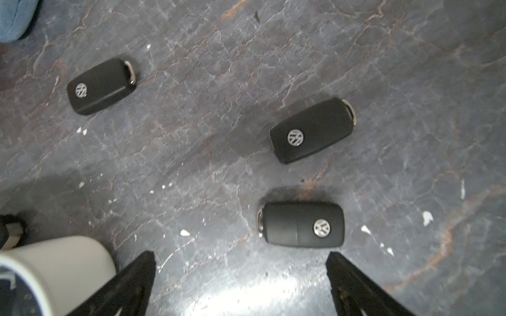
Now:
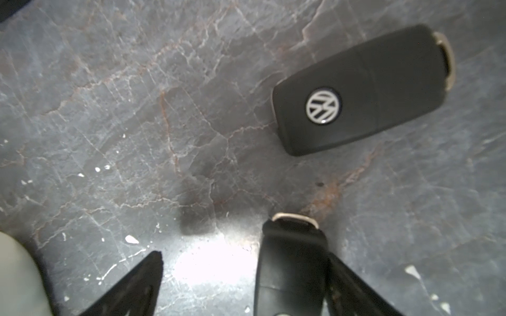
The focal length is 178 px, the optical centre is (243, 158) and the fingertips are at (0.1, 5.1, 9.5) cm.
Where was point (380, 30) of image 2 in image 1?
[320, 98]
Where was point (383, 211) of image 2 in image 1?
[340, 193]
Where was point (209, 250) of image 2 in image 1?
[238, 233]
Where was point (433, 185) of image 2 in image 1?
[364, 174]
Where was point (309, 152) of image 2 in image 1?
[292, 161]
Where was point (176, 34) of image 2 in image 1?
[214, 106]
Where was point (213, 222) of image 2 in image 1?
[239, 213]
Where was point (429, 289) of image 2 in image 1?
[377, 239]
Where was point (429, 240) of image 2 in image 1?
[370, 207]
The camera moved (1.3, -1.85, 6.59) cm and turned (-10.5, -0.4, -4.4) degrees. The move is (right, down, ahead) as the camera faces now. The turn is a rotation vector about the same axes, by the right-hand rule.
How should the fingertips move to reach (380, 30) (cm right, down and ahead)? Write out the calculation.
Same point in image 1: (320, 98)
Lens distortion: small
With the camera's turn undone = (320, 98) rotated by (10.5, 0.4, 4.4) degrees = (334, 66)
Parallax in x = 334 − 380 = -46 px
Pixels from centre = 334 − 243 = 91 px
Depth = (focal length × move right − pixels from centre × move ahead) / parallax = (178 × 1.3 − 91 × 6.59) / (-46) = (231.4 − 599.69) / (-46) = -368.29 / (-46) = 8.0 cm
Right of the camera ≈ 6.2 cm
Down from the camera ≈ -5.4 cm
From the fingertips = (right, down, depth) − fingertips = (6.2, -5.4, 8.0) − (0.1, 5.1, 9.5) = (6.1, -10.5, -1.5) cm
Would closing now pinch that exact spot? no
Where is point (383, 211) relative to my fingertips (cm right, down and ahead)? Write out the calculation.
Same point in image 1: (340, 193)
Lens distortion: small
With the camera's turn undone = (340, 193) rotated by (10.5, 0.4, 4.4) degrees = (338, 167)
Parallax in x = 338 − 383 = -45 px
Pixels from centre = 338 − 243 = 95 px
Depth = (focal length × move right − pixels from centre × move ahead) / parallax = (178 × 1.3 − 95 × 6.59) / (-45) = (231.4 − 626.05) / (-45) = -394.65 / (-45) = 8.8 cm
Right of the camera = (x − centre x) × depth / focal length = (383 − 243) × 8.8 / 178 = 6.9 cm
Down from the camera = (y − centre y) × depth / focal length = (211 − 158) × 8.8 / 178 = 2.6 cm
From the fingertips = (right, down, depth) − fingertips = (6.9, 2.6, 8.8) − (0.1, 5.1, 9.5) = (6.8, -2.5, -0.7) cm
Would closing now pinch that exact spot? no
